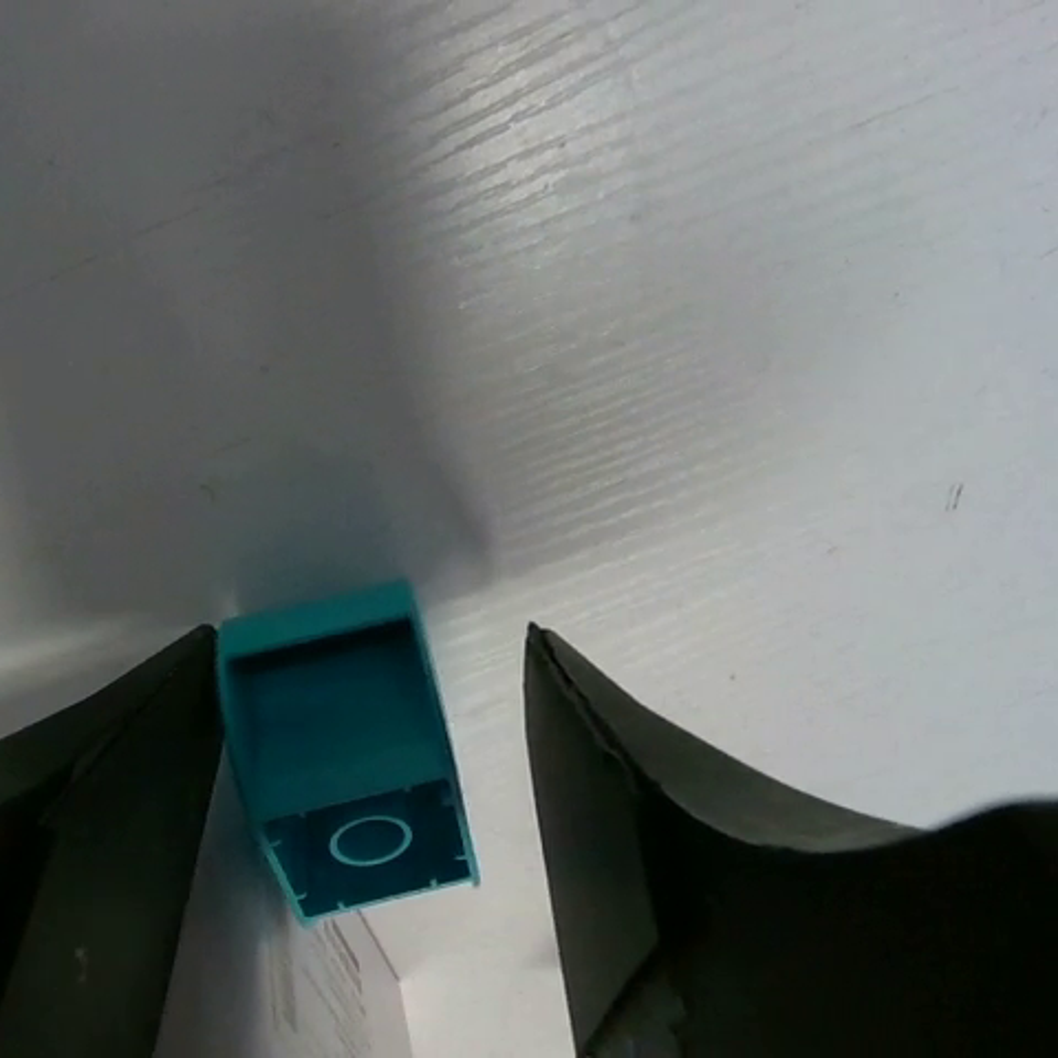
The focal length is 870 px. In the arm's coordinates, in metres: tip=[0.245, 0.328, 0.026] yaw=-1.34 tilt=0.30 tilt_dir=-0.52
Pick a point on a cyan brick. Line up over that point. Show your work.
Cyan brick: at (344, 763)
Spot straight below the gripper: (374, 637)
Gap right in the picture ≈ -0.009 m
Gap up in the picture ≈ 0.000 m
Picture right, in the arm's axes = (cos(yaw), sin(yaw)) = (cos(-1.34), sin(-1.34)) = (0.229, -0.973)
Picture up, in the arm's axes = (-sin(yaw), cos(yaw)) = (0.973, 0.229)
Move = gap right · picture right + gap up · picture up = -0.009 · (0.229, -0.973) + 0.000 · (0.973, 0.229) = (-0.002, 0.009) m
New position = tip + move = (0.245, 0.328) + (-0.002, 0.009) = (0.243, 0.337) m
Length of the move = √((-0.002)² + 0.009²) = 0.009 m
Lined up already (within 0.02 m)? 0.009 < 0.02, so yes
